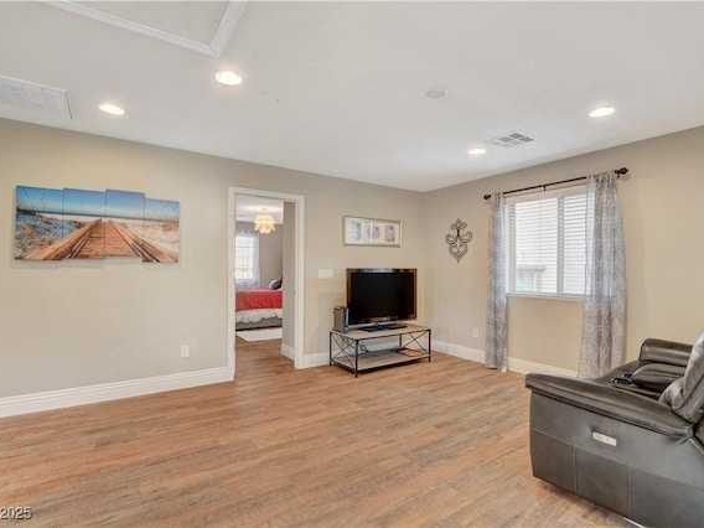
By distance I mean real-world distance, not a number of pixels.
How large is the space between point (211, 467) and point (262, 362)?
2592 mm

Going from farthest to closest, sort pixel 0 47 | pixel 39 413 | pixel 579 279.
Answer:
pixel 579 279 > pixel 39 413 > pixel 0 47

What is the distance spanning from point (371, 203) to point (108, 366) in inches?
145

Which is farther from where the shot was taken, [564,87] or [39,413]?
[39,413]

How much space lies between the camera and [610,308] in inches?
139

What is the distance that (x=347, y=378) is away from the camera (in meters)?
4.20

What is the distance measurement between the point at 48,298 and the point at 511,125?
14.4ft

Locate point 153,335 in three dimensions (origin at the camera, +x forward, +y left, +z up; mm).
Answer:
(3721, 2041, -732)

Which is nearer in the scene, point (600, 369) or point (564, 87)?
point (564, 87)

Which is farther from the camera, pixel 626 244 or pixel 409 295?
pixel 409 295

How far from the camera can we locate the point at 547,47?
2.00 m

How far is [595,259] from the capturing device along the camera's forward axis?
11.9 feet

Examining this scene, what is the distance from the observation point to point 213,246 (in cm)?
406

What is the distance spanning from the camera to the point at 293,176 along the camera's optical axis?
4584mm

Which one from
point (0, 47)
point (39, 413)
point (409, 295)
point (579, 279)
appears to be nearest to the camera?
point (0, 47)

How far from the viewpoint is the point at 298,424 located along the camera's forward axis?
117 inches

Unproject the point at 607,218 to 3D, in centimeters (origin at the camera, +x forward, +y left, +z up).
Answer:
(357, -258, 46)

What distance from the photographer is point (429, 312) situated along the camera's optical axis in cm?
576

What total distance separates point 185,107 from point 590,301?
4.17 meters

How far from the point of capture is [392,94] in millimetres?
2567

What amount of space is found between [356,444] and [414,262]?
3540 millimetres

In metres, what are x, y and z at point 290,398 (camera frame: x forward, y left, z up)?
(3.56, 0.60, -1.33)

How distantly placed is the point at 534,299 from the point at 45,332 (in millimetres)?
5102
